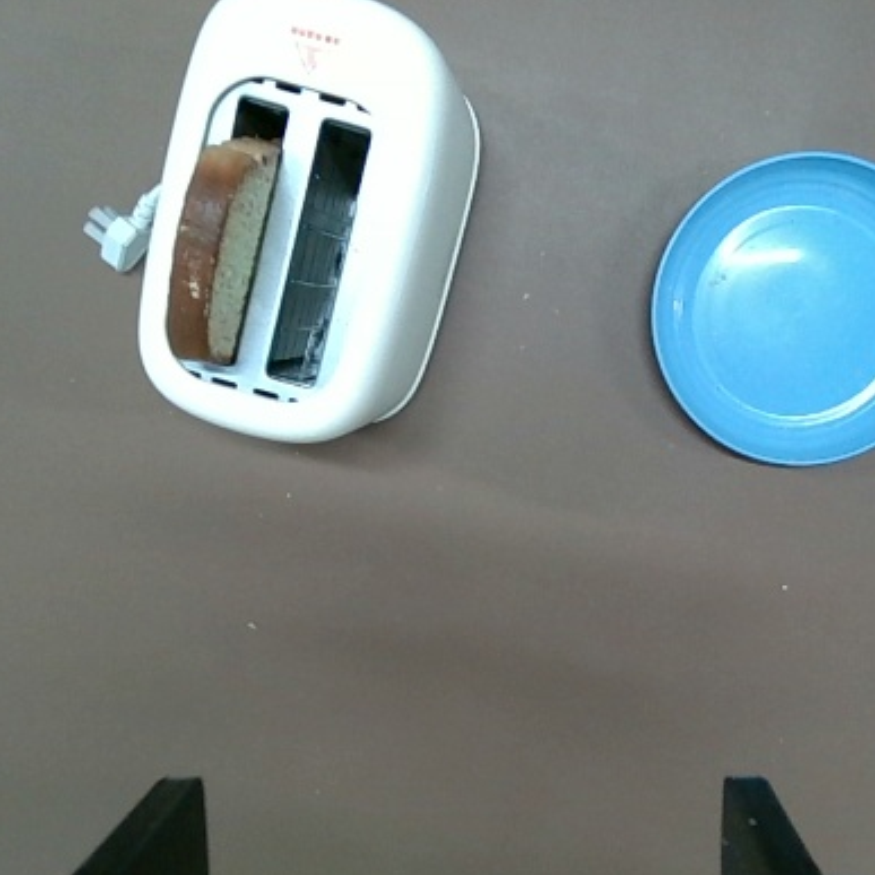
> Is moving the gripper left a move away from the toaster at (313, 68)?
No
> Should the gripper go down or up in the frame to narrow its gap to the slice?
up
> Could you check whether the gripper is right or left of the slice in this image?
right
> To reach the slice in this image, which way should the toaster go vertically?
down
